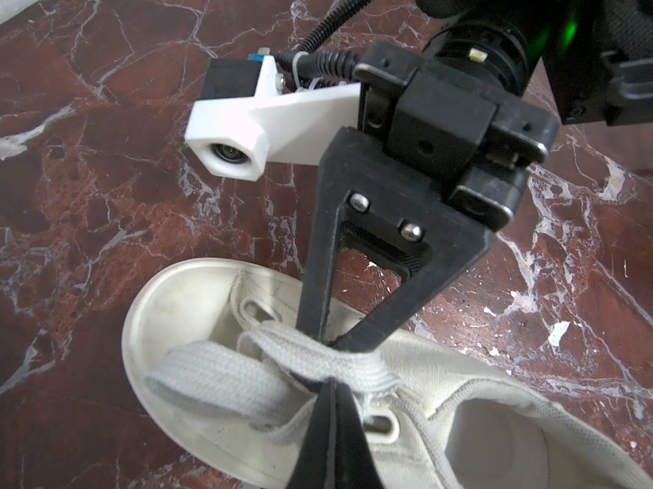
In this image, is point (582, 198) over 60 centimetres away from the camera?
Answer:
No.
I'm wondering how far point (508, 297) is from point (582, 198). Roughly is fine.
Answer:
15 centimetres or so.
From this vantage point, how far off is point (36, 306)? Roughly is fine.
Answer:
About 18 centimetres from the camera.
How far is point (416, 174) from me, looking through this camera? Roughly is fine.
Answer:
10 centimetres.
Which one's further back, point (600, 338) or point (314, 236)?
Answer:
It's point (600, 338).
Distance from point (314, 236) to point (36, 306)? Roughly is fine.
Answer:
Somewhere around 20 centimetres.
